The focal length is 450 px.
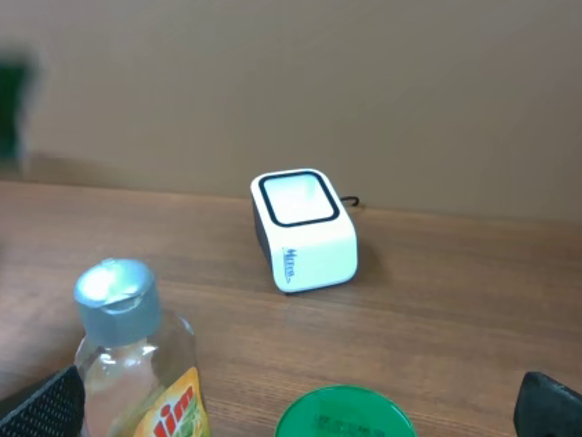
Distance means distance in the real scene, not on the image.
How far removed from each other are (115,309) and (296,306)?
27.4 cm

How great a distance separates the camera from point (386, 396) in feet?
1.071

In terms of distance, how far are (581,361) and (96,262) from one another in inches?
19.64

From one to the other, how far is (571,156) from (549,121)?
0.054 metres

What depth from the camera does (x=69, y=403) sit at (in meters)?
0.089

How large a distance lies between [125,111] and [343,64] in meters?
0.339

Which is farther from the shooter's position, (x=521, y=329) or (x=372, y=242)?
(x=372, y=242)

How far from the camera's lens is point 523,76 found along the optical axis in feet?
1.692

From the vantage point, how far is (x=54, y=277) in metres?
0.499

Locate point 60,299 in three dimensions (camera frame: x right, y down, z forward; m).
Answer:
(-0.236, 0.083, 0.458)

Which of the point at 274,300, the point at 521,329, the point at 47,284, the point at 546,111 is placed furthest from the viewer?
the point at 546,111

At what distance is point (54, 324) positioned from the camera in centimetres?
42.0

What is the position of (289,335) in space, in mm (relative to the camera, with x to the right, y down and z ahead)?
(-1, 103, 394)

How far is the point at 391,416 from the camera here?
8.20 inches

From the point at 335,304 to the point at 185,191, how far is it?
1.223ft

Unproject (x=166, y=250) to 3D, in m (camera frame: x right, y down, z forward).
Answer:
(-0.151, 0.040, 0.546)

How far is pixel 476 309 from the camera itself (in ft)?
1.366

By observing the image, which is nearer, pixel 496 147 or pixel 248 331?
pixel 248 331

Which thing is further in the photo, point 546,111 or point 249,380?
point 546,111

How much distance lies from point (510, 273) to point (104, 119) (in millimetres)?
609

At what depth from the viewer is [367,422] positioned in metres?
0.206

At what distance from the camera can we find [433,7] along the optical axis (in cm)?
51.2

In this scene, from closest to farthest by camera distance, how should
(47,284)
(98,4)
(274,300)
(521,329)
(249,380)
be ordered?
(249,380) < (521,329) < (274,300) < (47,284) < (98,4)
